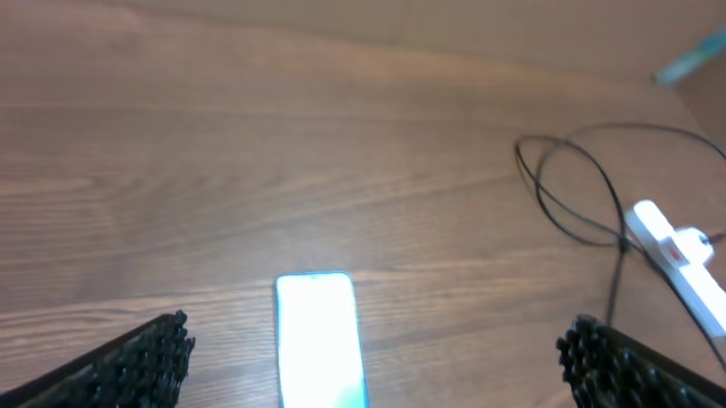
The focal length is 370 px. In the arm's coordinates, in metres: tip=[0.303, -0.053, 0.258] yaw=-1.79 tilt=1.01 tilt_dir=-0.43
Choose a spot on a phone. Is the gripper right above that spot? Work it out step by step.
Phone: pixel (319, 341)
Going straight down, the gripper lands at: (260, 389)
Gap right in the image: about 0.048 m
Gap up in the image: about 0.042 m
Image right, in the arm's axes = (cos(yaw), sin(yaw)) = (cos(-1.79), sin(-1.79)) = (-0.217, -0.976)
Image up, in the arm's axes = (-sin(yaw), cos(yaw)) = (0.976, -0.217)
Move = gap right * image right + gap up * image up = 0.048 * (-0.217, -0.976) + 0.042 * (0.976, -0.217) = (0.031, -0.056) m
Target = tip + move = (0.303, -0.053) + (0.031, -0.056) = (0.334, -0.109) m
Distance to move = sqrt(0.031^2 + (-0.056)^2) = 0.064 m
Lined up (within 0.02 m)? 0.064 >= 0.02, so no
